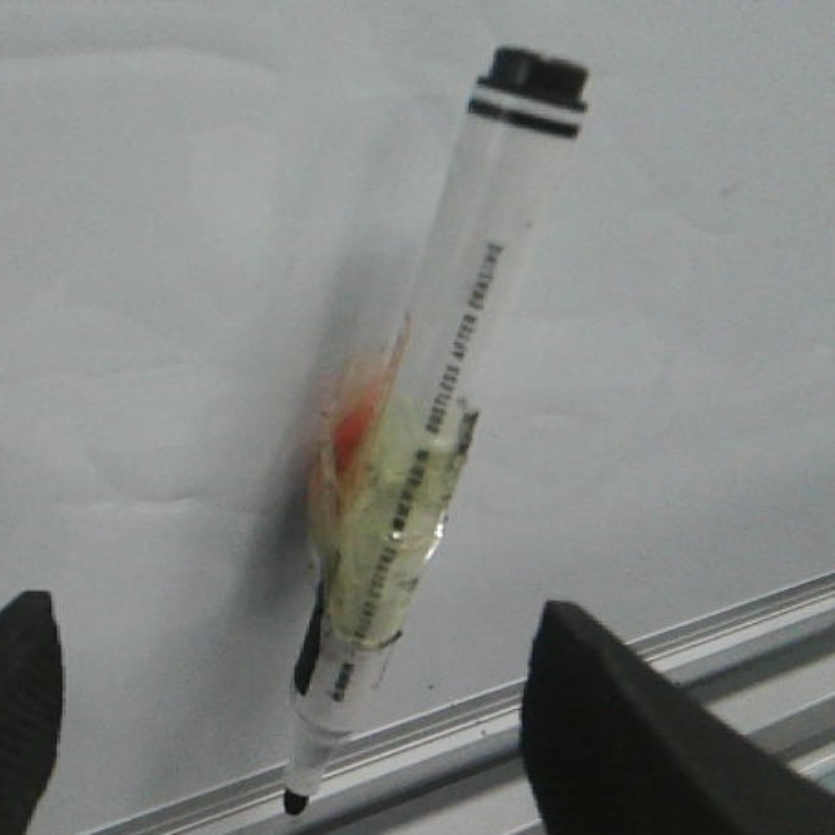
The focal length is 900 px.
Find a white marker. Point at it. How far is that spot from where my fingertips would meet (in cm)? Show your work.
Where the fingertips would meet: at (298, 659), depth ≈ 11.6 cm
White marker: at (400, 425), depth ≈ 13.5 cm
Ahead = object depth − fingertip depth = 13.5 − 11.6 = 1.9 cm
Right of the fingertips ≈ 1.5 cm
Down from the fingertips ≈ -3.0 cm
Distance = √(ahead² + right² + down²) = √(1.9² + 1.5² + (-3.0)²) = 3.9 cm
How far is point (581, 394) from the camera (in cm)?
16.8
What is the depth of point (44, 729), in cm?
10.2
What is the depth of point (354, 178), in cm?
12.4
